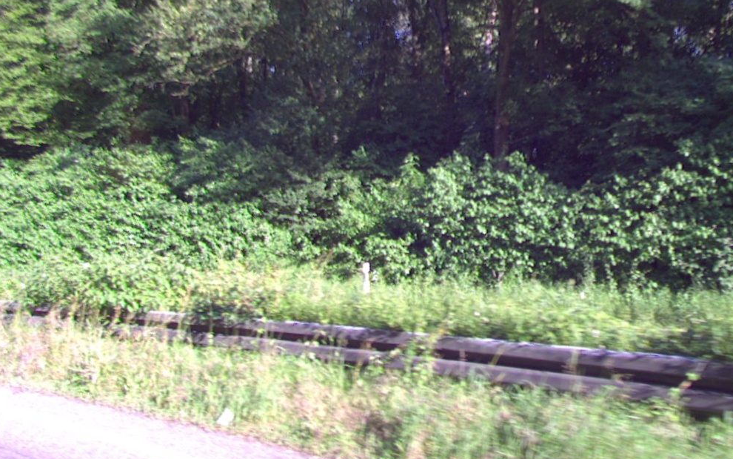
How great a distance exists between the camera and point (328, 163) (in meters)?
24.5

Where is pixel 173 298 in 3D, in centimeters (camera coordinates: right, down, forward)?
(-216, 77, 869)

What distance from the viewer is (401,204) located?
70.7 feet

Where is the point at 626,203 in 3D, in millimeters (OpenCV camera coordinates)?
(5938, -582, 16300)

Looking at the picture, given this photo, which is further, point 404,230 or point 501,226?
point 404,230

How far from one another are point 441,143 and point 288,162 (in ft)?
17.2

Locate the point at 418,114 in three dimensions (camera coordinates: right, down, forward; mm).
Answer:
(1810, -3788, 25188)

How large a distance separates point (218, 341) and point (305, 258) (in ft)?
51.5

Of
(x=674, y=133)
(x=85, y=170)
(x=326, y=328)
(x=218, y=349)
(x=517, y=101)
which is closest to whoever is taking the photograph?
(x=326, y=328)

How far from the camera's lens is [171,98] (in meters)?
34.7

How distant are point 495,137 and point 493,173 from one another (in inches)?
172

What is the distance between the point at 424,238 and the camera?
2020 cm

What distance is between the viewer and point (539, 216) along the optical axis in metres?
17.6

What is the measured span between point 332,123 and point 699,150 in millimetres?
12076

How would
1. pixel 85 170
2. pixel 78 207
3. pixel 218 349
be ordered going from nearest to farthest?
pixel 218 349, pixel 78 207, pixel 85 170

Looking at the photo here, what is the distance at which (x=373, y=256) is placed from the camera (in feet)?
72.8

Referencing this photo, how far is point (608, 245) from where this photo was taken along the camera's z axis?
16444mm

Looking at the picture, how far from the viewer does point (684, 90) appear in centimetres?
1792

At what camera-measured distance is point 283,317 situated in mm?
7013

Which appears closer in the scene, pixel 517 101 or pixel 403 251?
pixel 403 251

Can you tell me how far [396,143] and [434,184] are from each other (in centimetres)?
443

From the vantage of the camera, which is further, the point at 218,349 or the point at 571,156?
the point at 571,156

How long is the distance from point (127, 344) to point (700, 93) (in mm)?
15079
